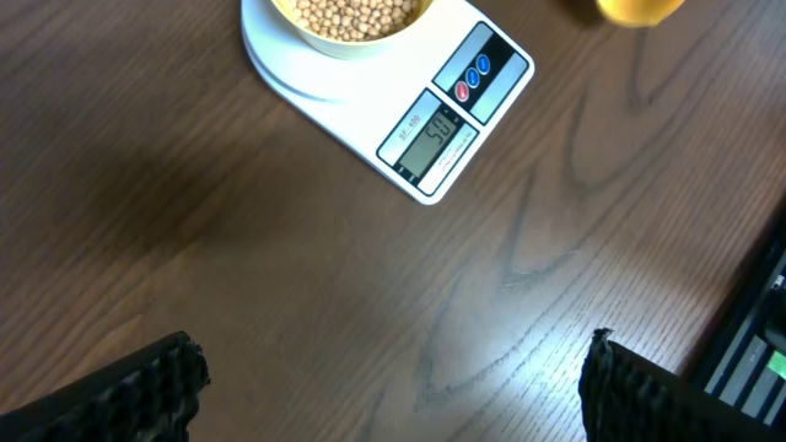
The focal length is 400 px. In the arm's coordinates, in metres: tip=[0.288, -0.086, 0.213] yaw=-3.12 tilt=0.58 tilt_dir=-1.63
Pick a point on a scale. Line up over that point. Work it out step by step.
Scale: at (410, 103)
Where the gripper would land: (379, 298)
Error right in the image ≈ 0.021 m
Error up in the image ≈ 0.150 m
Image right, in the arm's axes = (cos(yaw), sin(yaw)) = (cos(-3.12), sin(-3.12)) = (-1.000, -0.022)
Image up, in the arm's axes = (-sin(yaw), cos(yaw)) = (0.022, -1.000)
Move = error right * image right + error up * image up = 0.021 * (-1.000, -0.022) + 0.150 * (0.022, -1.000) = (-0.018, -0.150) m
New position = tip + move = (0.288, -0.086) + (-0.018, -0.150) = (0.270, -0.236) m
Length of the move = sqrt((-0.018)^2 + (-0.150)^2) = 0.151 m
Lined up to begin with (within 0.02 m)? 0.151 >= 0.02, so no
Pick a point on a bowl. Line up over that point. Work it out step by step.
Bowl: at (342, 49)
Where the gripper would land: (379, 298)
Error right in the image ≈ -0.028 m
Error up in the image ≈ 0.165 m
Image right, in the arm's axes = (cos(yaw), sin(yaw)) = (cos(-3.12), sin(-3.12)) = (-1.000, -0.022)
Image up, in the arm's axes = (-sin(yaw), cos(yaw)) = (0.022, -1.000)
Move = error right * image right + error up * image up = -0.028 * (-1.000, -0.022) + 0.165 * (0.022, -1.000) = (0.032, -0.164) m
New position = tip + move = (0.288, -0.086) + (0.032, -0.164) = (0.320, -0.250) m
Length of the move = sqrt(0.032^2 + (-0.164)^2) = 0.167 m
Lined up to begin with (within 0.02 m)? 0.167 >= 0.02, so no
